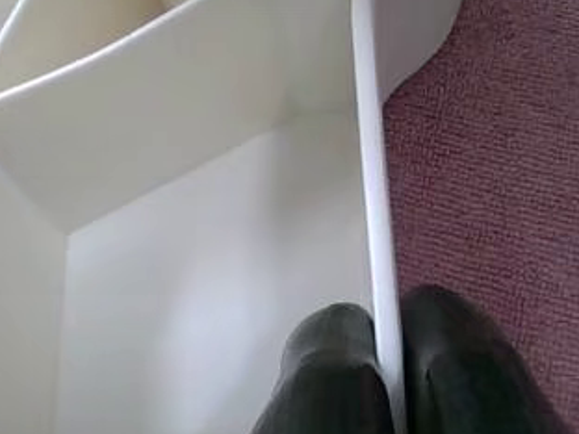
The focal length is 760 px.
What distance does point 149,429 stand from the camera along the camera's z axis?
0.130 m

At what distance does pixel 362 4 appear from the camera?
0.378 ft

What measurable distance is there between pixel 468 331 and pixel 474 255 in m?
0.059

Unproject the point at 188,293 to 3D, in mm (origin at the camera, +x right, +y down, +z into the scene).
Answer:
(-19, 15, 142)

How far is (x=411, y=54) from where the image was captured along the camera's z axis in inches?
5.71

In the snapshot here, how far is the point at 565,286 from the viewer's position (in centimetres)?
12.6

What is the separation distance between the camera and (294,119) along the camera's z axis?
0.503 feet

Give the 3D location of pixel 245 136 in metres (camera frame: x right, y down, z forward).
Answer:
(-0.009, -0.016, 0.153)

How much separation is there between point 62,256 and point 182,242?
0.082 feet

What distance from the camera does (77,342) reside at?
0.468 ft

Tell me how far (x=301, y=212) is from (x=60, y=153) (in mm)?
45

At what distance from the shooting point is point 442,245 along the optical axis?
0.435 feet

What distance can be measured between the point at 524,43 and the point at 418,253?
5.0 cm

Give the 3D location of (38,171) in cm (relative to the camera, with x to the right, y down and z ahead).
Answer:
(-4.6, -0.8, 14.0)

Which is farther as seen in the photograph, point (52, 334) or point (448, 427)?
point (52, 334)

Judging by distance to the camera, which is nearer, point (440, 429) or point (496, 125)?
point (440, 429)

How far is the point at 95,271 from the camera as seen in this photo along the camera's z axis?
150mm

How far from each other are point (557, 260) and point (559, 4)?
2.21 inches

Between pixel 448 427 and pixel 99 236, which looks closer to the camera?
pixel 448 427

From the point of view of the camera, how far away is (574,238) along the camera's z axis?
5.10 inches

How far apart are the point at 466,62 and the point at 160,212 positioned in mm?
67
